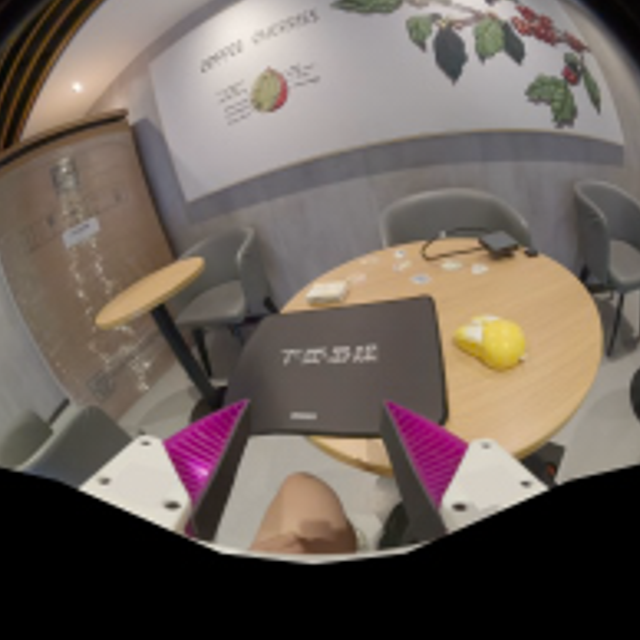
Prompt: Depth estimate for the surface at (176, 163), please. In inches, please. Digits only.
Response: 59.4

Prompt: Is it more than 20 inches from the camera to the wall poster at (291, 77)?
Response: yes

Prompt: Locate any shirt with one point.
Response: not found

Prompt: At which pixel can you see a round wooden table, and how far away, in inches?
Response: (440, 291), 17.5 inches

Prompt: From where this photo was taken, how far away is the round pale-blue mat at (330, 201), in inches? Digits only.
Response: not in this picture

